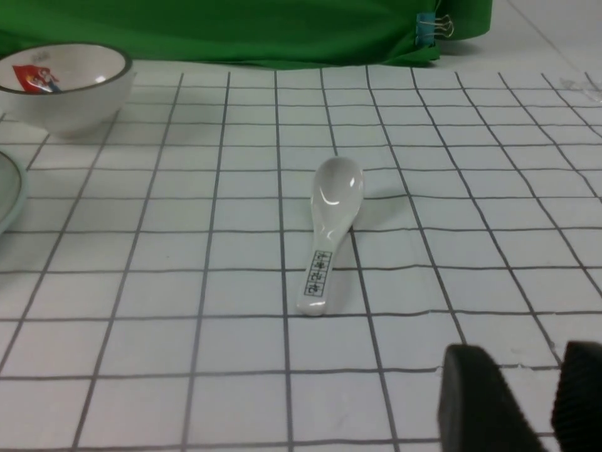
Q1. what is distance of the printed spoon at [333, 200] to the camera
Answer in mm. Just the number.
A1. 386

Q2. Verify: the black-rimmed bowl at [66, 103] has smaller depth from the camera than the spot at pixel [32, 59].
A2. Yes.

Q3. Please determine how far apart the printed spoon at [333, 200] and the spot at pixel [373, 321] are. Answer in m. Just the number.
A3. 0.100

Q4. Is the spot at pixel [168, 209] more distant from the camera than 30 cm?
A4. Yes.

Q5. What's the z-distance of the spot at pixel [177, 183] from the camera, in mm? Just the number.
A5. 427

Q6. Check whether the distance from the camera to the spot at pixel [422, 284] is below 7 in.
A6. No.

